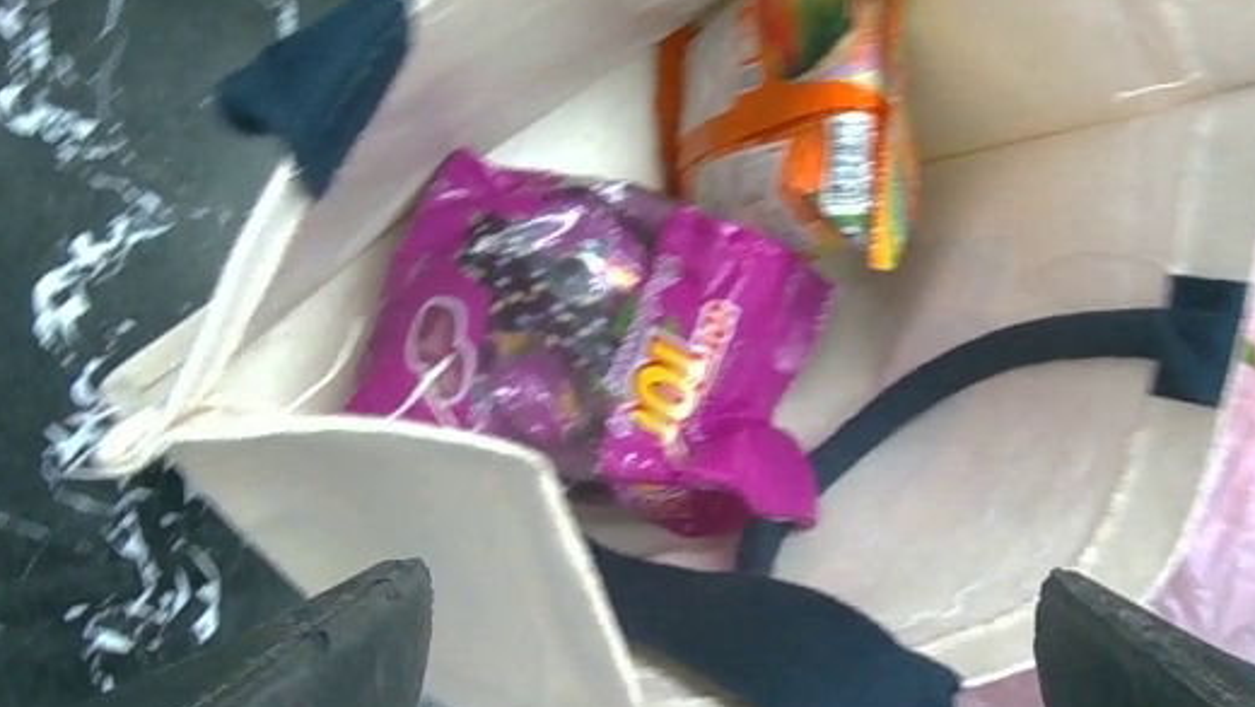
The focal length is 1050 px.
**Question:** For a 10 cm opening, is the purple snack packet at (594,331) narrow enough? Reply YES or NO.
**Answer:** NO.

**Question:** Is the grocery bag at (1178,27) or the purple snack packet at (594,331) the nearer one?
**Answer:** The grocery bag.

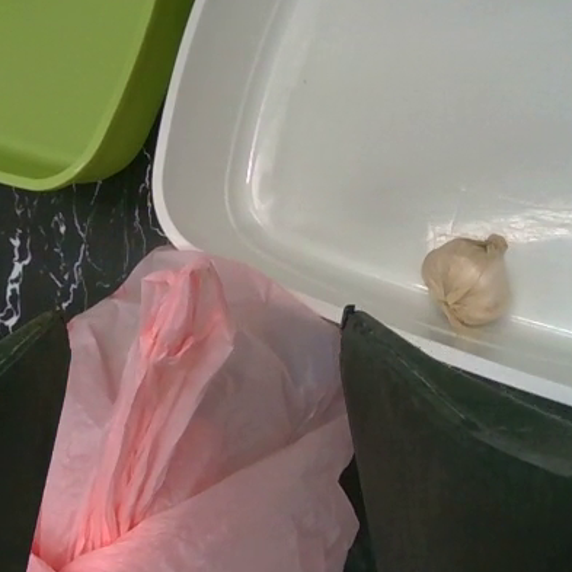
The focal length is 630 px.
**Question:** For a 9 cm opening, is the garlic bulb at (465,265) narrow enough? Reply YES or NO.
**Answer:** YES.

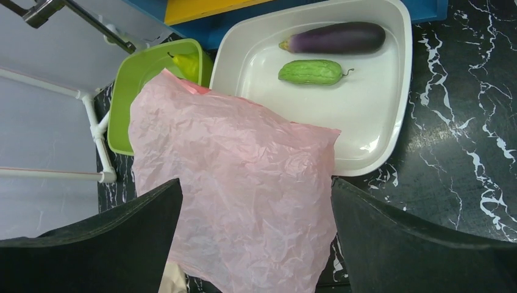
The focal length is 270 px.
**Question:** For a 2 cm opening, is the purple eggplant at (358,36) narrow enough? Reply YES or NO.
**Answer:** NO.

